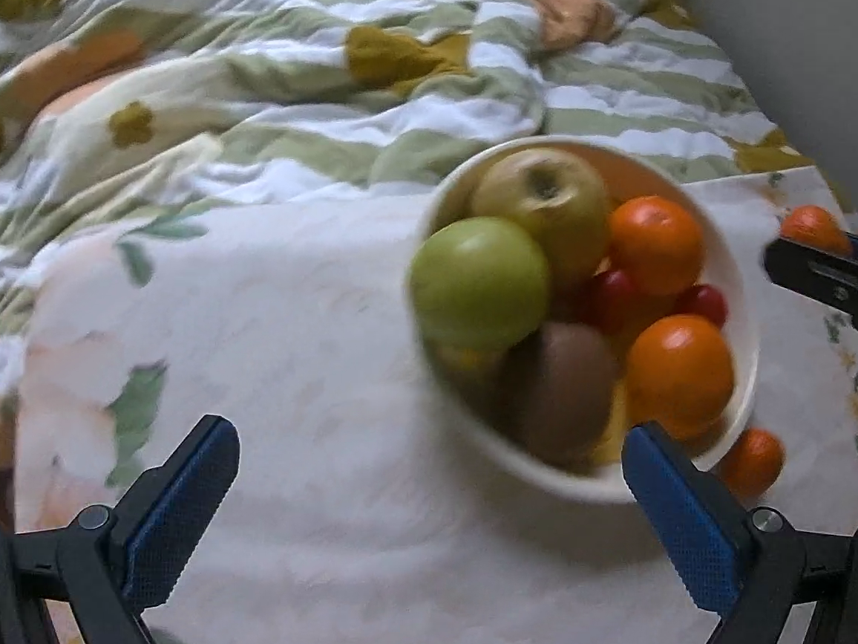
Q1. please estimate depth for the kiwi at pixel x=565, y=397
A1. Around 0.174 metres.

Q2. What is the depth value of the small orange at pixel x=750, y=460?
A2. Around 0.186 metres.

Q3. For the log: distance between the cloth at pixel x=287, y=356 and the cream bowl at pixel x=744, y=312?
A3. Around 0.253 metres.

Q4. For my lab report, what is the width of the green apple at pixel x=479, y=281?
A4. Around 0.056 metres.

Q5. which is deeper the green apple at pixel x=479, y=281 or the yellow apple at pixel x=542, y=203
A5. The yellow apple.

